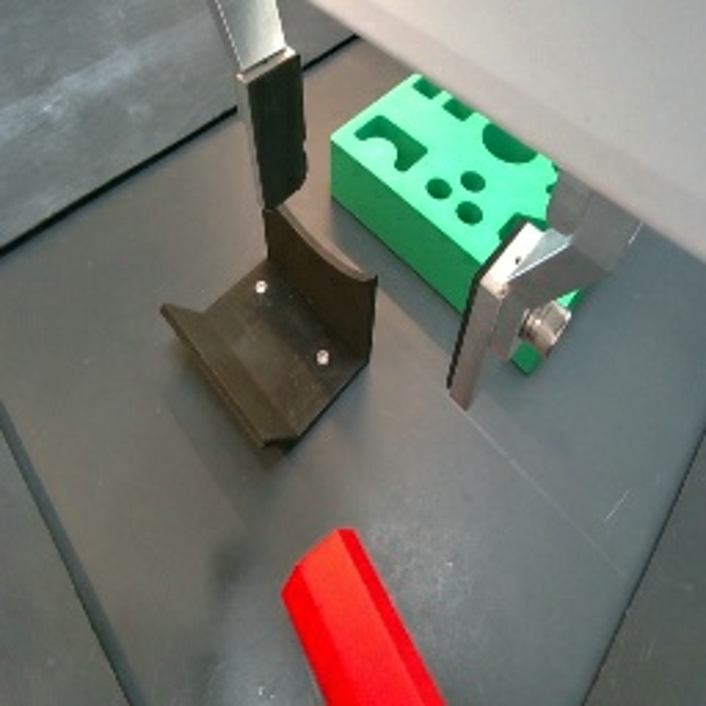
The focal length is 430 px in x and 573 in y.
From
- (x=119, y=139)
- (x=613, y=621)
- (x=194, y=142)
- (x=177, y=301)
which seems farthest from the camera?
(x=194, y=142)

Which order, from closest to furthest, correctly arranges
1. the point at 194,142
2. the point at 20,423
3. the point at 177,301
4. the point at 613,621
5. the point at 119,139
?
the point at 613,621 < the point at 20,423 < the point at 177,301 < the point at 119,139 < the point at 194,142

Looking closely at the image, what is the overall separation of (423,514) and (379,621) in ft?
0.27

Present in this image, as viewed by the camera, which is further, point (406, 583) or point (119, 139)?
point (119, 139)

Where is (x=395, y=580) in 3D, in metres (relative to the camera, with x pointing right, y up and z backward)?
(0.032, -0.107, -0.269)

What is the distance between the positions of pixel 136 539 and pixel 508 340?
258mm

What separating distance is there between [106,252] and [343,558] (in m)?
0.31

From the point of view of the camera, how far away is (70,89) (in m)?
0.40

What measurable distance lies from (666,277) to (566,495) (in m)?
0.21

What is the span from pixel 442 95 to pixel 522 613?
1.165 feet

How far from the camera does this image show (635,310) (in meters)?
0.37

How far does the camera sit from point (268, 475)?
11.74 inches

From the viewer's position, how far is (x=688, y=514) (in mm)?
277

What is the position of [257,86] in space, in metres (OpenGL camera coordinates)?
(-0.029, 0.066, -0.141)

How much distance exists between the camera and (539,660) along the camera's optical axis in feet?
0.82

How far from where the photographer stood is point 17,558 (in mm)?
247

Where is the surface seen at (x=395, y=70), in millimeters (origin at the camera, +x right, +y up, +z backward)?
(64, 268, -540)

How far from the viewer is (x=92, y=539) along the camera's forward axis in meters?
0.28

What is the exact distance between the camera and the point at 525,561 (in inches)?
10.87

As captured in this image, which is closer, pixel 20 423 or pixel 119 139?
pixel 20 423

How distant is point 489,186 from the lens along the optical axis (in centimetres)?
36.4

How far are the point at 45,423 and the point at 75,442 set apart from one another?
0.03 m
